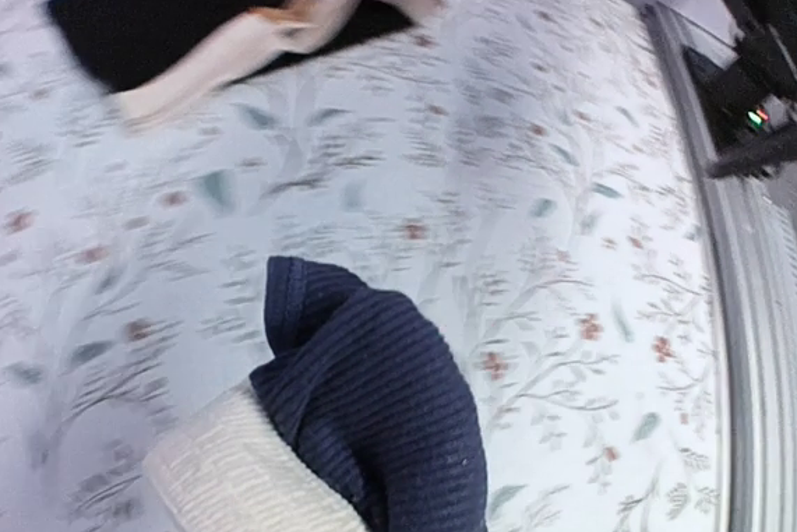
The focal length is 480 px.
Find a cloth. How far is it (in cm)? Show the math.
Position in the image: (363, 388)
Edge pixels: (319, 477), (475, 412)
Size in pixels = √((475 − 319)² + (477 − 412)²) = 169 px
Physical size ≈ 3.3 cm
Distance = focal length × physical size ÷ size in pixels = 480 × 3.3 ÷ 169 = 9.4 cm
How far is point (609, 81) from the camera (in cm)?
37.8
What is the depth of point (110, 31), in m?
0.26
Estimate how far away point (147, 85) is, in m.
0.26
